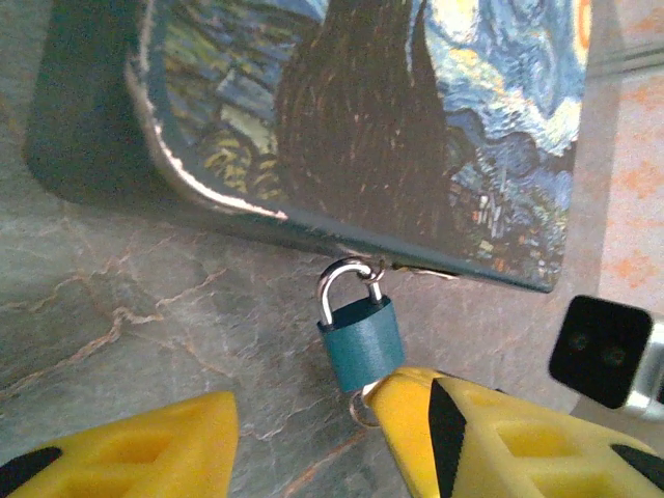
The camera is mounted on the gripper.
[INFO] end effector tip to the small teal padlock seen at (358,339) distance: 3.3cm
